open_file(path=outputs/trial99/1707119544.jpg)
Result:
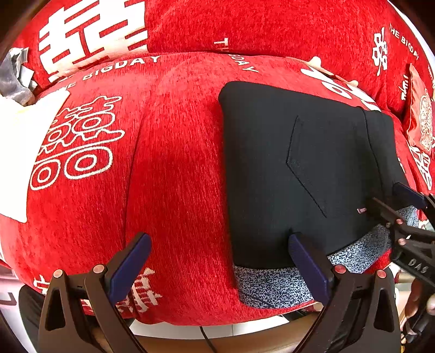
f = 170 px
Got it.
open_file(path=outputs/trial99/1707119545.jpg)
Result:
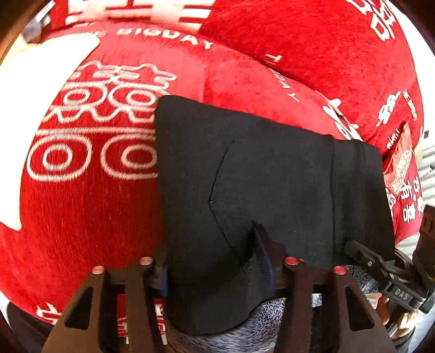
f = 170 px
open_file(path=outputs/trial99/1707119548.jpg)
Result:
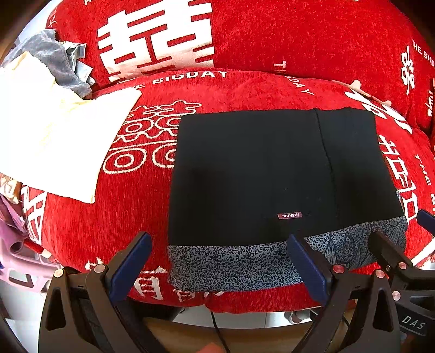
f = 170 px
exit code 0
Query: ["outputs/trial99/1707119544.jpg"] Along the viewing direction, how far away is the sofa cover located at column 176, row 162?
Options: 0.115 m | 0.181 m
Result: 0.181 m
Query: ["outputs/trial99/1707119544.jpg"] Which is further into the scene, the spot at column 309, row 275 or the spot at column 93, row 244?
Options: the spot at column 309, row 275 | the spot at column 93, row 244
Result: the spot at column 93, row 244
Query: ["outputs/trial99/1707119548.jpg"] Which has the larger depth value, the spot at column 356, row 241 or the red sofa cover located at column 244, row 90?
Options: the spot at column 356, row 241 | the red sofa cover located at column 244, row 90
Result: the red sofa cover located at column 244, row 90
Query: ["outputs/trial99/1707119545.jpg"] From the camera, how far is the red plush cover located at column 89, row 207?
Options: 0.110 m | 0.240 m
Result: 0.110 m
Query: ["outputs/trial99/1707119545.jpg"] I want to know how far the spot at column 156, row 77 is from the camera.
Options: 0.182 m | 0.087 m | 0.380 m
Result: 0.182 m
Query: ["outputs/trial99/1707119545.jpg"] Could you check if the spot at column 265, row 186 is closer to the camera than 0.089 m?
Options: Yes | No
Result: No
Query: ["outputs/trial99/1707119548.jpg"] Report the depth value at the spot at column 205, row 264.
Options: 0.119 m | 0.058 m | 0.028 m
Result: 0.119 m
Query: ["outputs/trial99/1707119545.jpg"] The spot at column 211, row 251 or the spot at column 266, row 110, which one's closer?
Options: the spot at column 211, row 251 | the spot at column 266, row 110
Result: the spot at column 211, row 251
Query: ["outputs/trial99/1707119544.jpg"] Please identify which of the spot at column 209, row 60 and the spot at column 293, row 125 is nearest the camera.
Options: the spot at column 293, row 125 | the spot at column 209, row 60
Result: the spot at column 293, row 125
